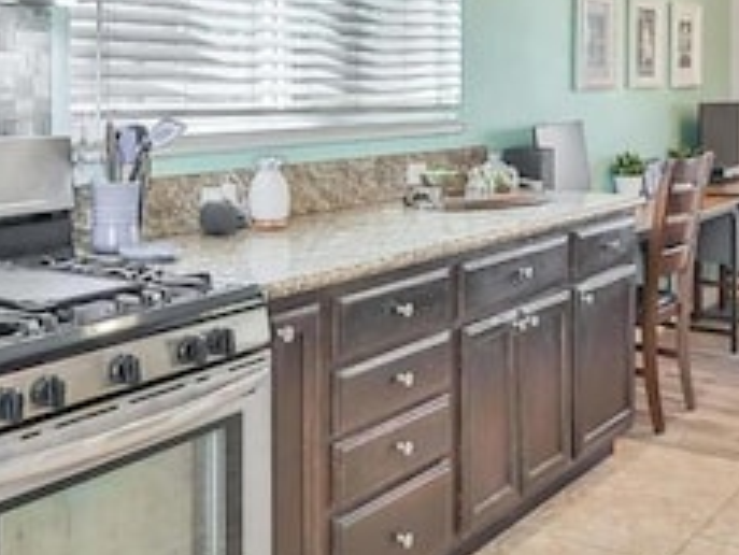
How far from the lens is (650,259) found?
4.04 m

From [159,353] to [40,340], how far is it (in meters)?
0.25

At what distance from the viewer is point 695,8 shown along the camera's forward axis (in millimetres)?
6177

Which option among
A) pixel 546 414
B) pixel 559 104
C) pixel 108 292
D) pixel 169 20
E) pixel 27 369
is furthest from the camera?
pixel 559 104

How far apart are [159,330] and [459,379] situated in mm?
1186

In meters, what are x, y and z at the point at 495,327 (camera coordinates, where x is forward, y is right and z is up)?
(3.05, 0.35, -0.13)

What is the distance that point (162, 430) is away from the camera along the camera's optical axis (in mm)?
1929

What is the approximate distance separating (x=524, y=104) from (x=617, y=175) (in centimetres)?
89

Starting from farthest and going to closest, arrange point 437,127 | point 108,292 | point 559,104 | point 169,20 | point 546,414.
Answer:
point 559,104 → point 437,127 → point 546,414 → point 169,20 → point 108,292

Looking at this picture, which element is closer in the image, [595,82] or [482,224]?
[482,224]

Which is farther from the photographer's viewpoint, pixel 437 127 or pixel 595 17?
pixel 595 17

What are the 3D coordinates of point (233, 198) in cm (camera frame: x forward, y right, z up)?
(303, -38, 23)

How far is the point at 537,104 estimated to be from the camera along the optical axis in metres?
4.62

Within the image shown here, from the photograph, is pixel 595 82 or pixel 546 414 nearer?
pixel 546 414

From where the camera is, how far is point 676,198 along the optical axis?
418cm

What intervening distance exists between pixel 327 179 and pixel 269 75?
39cm

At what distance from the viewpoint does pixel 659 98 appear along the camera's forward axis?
19.3 ft

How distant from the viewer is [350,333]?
8.17 ft

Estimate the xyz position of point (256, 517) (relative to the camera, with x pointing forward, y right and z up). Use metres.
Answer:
(2.21, -0.22, -0.46)

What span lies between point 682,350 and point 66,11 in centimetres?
280

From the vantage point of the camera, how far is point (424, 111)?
3.92 meters

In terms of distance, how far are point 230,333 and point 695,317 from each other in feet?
13.4

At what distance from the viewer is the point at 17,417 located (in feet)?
5.49
